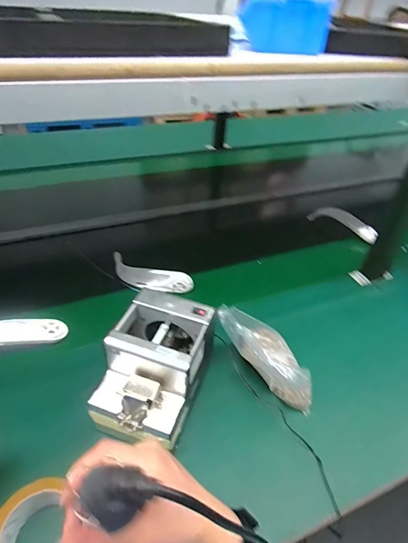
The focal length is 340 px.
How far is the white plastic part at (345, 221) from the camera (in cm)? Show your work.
Opposite edges: (313, 211), (377, 237)
True size ≈ 20.5 cm
Size in pixels = √((377 - 313)² + (237 - 211)²) = 69 px
Depth = focal length × true size / size in pixels = 340 × 20.5 / 69 = 101.0 cm
